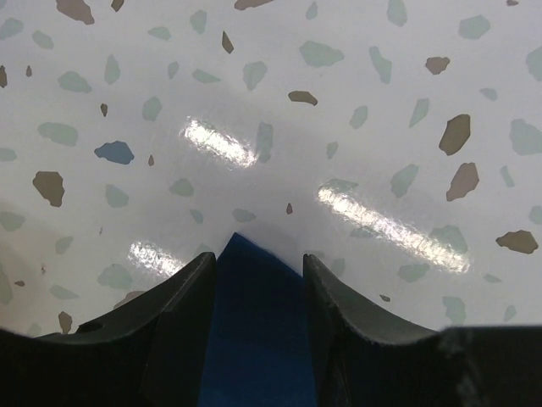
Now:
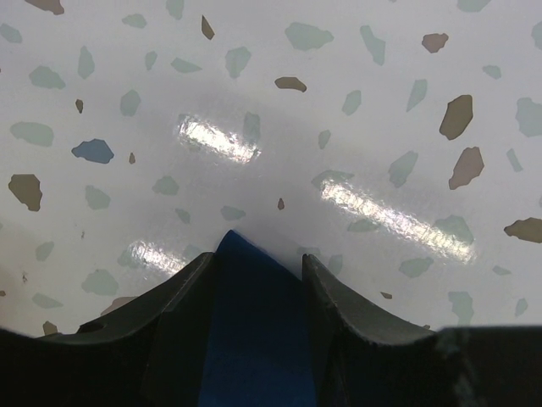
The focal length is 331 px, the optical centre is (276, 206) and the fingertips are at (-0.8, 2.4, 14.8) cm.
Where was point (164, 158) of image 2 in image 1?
[182, 161]
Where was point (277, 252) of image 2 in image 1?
[283, 254]
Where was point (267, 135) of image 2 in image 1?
[279, 144]
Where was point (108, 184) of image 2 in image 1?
[128, 184]
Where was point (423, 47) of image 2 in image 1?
[426, 68]
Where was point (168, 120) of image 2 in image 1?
[186, 126]
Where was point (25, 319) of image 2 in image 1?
[42, 309]
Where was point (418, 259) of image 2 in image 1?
[416, 265]
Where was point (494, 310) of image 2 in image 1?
[484, 315]
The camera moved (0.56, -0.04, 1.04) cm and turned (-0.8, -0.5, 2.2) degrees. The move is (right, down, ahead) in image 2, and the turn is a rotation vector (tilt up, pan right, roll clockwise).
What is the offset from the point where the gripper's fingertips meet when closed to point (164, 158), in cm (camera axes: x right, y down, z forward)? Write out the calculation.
In image 1: (182, 161)
Lens distortion: small
With the camera's turn undone = (182, 161) rotated by (0.8, 0.5, -2.2) degrees = (183, 160)
Shift in x = 183 − 164 = 19 px
Pixels from centre = 183 − 276 = -93 px
Depth = (focal length × move right − pixels from centre × move ahead) ÷ shift = (331 × 0.56 − (-93) × 1.04) ÷ 19 = (185.36 − (-96.72)) ÷ 19 = 282.08 ÷ 19 = 14.8 cm
Right of the camera = (x − centre x) × depth ÷ focal length = (164 − 276) × 14.8 ÷ 331 = -5.0 cm
Down from the camera = (y − centre y) × depth ÷ focal length = (158 − 206) × 14.8 ÷ 331 = -2.1 cm
From the fingertips = (right, down, depth) − fingertips = (-5.0, -2.1, 14.8) − (-0.8, 2.4, 14.8) = (-4.2, -4.5, 0.0) cm
Between the fingers? no
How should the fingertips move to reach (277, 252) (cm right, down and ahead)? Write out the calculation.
In image 1: (283, 254)
Lens distortion: small
With the camera's turn undone = (283, 254) rotated by (0.8, 0.5, -2.2) degrees = (288, 249)
Shift in x = 288 − 277 = 11 px
Pixels from centre = 288 − 276 = 12 px
Depth = (focal length × move right − pixels from centre × move ahead) ÷ shift = (331 × 0.56 − 12 × 1.04) ÷ 11 = (185.36 − 12.48) ÷ 11 = 172.88 ÷ 11 = 15.7 cm
Right of the camera = (x − centre x) × depth ÷ focal length = (277 − 276) × 15.7 ÷ 331 = 0.0 cm
Down from the camera = (y − centre y) × depth ÷ focal length = (252 − 206) × 15.7 ÷ 331 = 2.2 cm
From the fingertips = (right, down, depth) − fingertips = (0.0, 2.2, 15.7) − (-0.8, 2.4, 14.8) = (0.8, -0.2, 0.9) cm
Between the fingers? maybe
